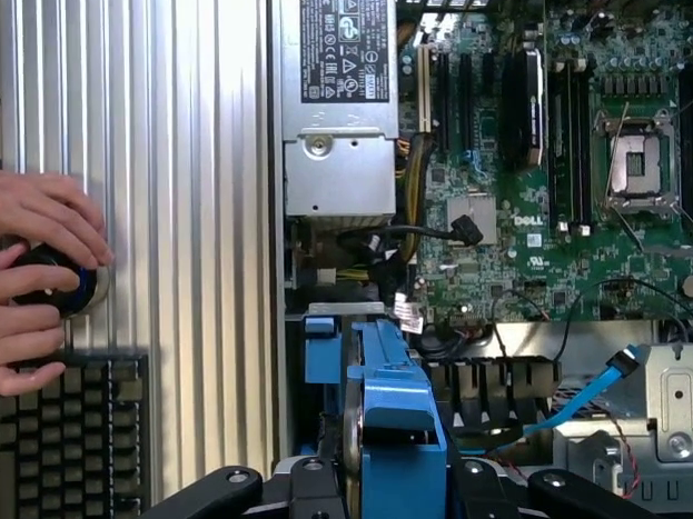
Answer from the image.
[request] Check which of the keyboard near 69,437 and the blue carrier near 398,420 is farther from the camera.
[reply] The keyboard is further away.
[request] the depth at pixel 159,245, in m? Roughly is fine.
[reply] Roughly 0.42 meters from the viewpoint.
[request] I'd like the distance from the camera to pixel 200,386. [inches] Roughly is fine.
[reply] It's about 16 inches away.
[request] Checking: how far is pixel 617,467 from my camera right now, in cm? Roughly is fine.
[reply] Looks like 25 centimeters.
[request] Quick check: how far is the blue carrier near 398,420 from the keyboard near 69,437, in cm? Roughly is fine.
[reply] Best guess: 39 centimeters.
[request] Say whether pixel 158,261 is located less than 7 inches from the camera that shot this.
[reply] No.
